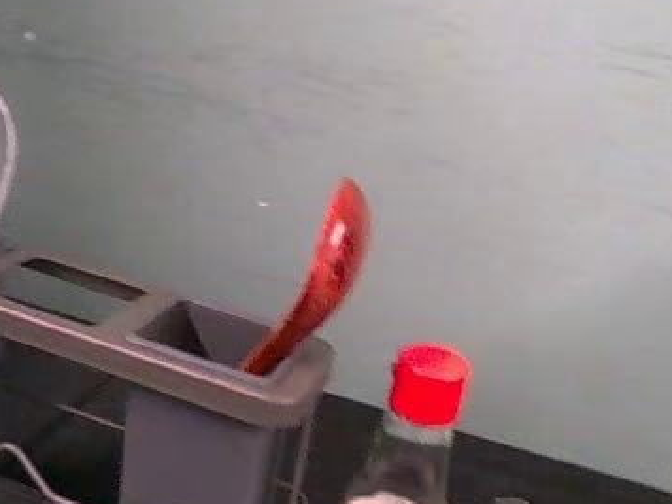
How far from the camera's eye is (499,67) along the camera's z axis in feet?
2.508

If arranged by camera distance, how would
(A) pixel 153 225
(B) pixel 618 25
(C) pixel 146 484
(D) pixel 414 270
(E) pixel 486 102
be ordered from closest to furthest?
(C) pixel 146 484
(B) pixel 618 25
(E) pixel 486 102
(D) pixel 414 270
(A) pixel 153 225

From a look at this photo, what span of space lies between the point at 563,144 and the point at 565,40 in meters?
0.103

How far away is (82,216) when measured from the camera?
3.073 ft

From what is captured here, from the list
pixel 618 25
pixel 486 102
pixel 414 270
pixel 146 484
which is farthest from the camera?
pixel 414 270

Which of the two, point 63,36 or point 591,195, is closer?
point 591,195

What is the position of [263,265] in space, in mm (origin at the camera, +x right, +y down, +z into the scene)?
(-89, 16, 898)

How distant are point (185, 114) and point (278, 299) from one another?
24.7 cm

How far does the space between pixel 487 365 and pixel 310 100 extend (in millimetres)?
364

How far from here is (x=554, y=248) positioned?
809 mm

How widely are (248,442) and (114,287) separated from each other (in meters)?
0.101

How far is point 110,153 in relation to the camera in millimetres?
899

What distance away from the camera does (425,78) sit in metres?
0.785

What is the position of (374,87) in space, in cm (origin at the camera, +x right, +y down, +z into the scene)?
(4.0, -17.6, 80.0)

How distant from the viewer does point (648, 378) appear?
0.830 m

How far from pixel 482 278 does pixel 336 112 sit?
245 millimetres

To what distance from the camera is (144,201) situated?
0.908 metres

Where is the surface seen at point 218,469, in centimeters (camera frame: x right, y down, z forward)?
(-4.6, 8.4, 28.5)

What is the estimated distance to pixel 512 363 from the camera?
861mm

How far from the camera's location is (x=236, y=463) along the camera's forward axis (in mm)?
282

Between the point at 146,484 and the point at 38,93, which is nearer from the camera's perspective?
the point at 146,484

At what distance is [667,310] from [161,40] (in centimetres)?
62.7

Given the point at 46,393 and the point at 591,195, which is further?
the point at 591,195
